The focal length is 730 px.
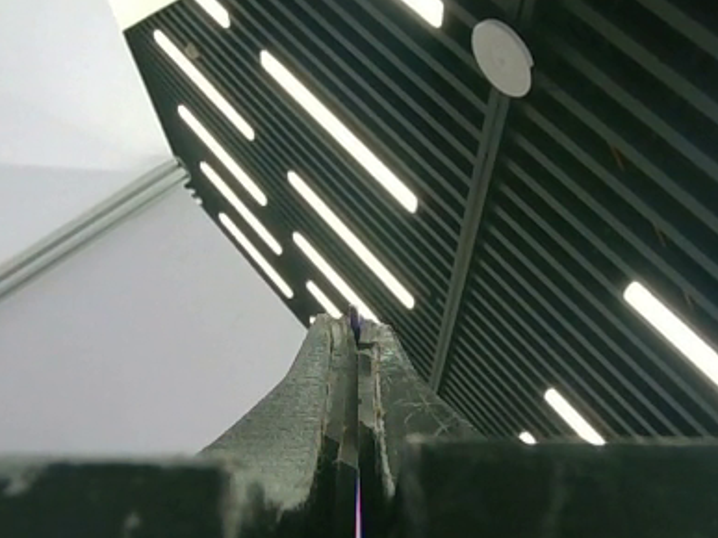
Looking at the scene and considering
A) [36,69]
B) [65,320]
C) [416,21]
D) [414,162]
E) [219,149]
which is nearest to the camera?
[36,69]

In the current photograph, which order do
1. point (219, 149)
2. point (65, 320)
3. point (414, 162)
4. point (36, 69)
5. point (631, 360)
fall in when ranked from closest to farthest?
1. point (36, 69)
2. point (65, 320)
3. point (631, 360)
4. point (414, 162)
5. point (219, 149)

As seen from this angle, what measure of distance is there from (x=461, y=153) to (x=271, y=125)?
1417mm

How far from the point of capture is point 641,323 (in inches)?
87.37

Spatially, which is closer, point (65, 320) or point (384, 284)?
point (65, 320)

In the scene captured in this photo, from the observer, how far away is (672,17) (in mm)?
1396

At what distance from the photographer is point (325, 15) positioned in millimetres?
2623

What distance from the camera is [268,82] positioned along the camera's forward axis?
3353 millimetres

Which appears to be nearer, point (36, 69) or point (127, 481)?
point (127, 481)

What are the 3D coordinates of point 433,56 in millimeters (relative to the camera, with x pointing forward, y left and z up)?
(2233, -230, 657)

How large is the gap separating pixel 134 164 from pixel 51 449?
1.300ft

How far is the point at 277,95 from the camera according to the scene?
3353mm

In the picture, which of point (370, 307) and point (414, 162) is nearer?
point (414, 162)

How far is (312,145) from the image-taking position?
3384 millimetres

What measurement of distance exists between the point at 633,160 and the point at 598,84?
0.719 ft

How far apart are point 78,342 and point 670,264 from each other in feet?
5.040

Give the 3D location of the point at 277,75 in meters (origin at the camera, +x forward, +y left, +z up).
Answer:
(3.177, 0.356, 0.849)

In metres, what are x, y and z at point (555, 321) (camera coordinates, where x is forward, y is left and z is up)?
(2.612, -0.708, -0.189)

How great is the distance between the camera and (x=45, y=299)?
3.326 feet

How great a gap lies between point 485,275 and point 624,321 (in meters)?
0.664

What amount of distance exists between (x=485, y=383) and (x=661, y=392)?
3.852ft

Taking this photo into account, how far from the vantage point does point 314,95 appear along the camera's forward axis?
3078mm

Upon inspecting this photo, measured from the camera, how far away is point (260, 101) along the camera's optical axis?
3522 millimetres
